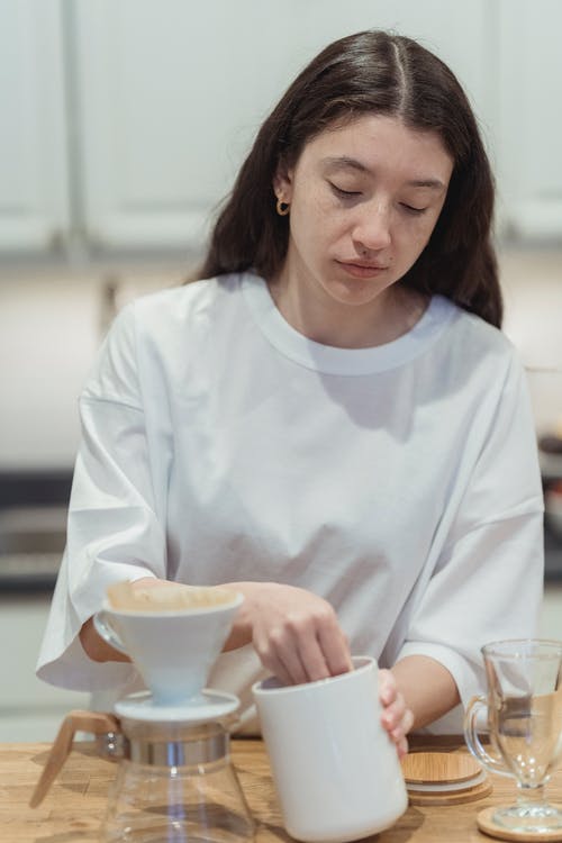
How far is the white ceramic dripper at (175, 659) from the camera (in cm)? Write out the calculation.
Edge pixels: (93, 621), (233, 621)
Actual span ≈ 10.3 cm
Span in the image = 233 - 93 = 140 px
Focal length ≈ 1890 px
Depth = focal length * actual span / span in the image = 1890 * 10.3 / 140 = 139.1 cm
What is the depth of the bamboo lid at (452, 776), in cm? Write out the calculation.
Edge pixels: (403, 777), (487, 776)
Actual span ≈ 7.2 cm
Span in the image = sqrt((487 - 403)^2 + (777 - 776)^2) = 84 px
Depth = focal length * actual span / span in the image = 1890 * 7.2 / 84 = 162.0 cm
